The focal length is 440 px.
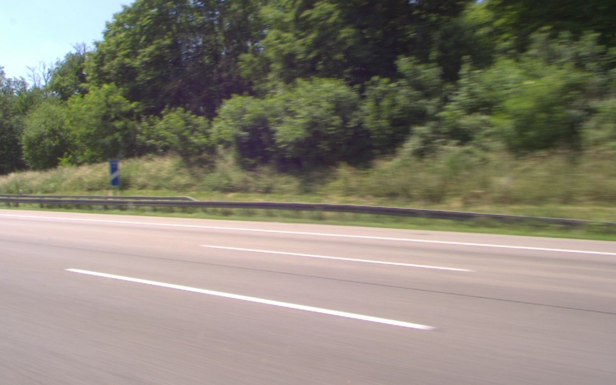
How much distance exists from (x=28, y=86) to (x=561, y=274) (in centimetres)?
8646

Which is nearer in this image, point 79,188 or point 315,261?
point 315,261

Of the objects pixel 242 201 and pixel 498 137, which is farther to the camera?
pixel 242 201

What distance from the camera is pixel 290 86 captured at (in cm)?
2755

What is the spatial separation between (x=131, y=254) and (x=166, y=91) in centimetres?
2814

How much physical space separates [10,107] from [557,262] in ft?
237

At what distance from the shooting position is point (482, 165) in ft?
63.1

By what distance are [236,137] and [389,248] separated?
1587 centimetres

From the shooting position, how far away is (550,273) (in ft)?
27.2

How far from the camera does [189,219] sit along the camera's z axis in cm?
1986

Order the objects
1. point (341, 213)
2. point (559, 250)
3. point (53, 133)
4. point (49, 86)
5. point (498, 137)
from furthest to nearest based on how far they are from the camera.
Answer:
point (49, 86), point (53, 133), point (498, 137), point (341, 213), point (559, 250)

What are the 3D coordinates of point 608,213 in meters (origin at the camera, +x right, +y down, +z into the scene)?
(9.51, 0.61, 15.02)

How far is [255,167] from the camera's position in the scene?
24648 millimetres

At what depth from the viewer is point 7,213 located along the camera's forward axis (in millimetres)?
22758

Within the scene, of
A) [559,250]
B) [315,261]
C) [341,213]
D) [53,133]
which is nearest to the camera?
[315,261]

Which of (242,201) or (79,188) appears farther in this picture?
(79,188)

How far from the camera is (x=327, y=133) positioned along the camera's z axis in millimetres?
22614

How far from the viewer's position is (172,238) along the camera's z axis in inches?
490

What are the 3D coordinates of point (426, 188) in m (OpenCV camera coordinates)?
(5.01, -0.17, 19.37)

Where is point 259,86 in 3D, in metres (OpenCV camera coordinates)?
(-3.19, -6.70, 28.40)

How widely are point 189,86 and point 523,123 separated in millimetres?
27184

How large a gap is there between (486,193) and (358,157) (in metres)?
6.81

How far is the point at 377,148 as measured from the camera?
22864mm
